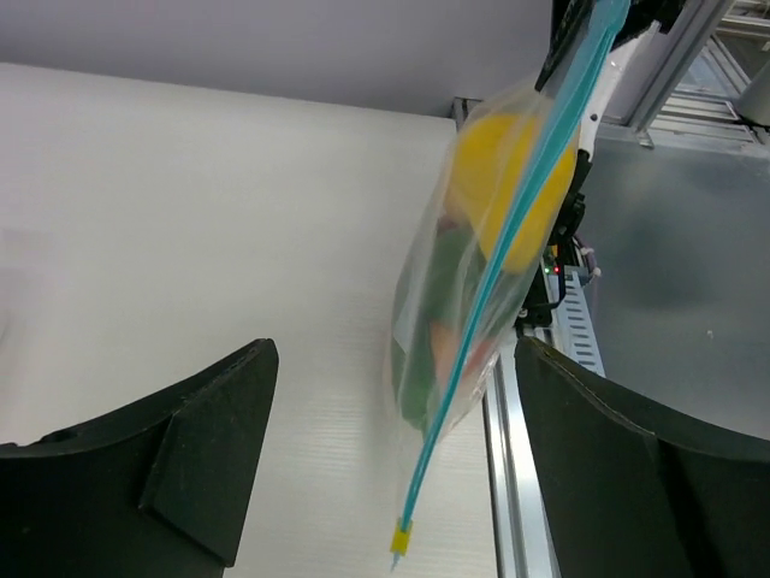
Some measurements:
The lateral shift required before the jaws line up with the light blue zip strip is 8.5 cm to the right.
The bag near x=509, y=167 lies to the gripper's right.
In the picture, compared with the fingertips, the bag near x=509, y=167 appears higher.
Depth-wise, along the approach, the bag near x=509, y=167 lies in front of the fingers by 11.4 cm.
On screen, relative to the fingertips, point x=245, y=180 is higher.
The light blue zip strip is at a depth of 18.7 cm.
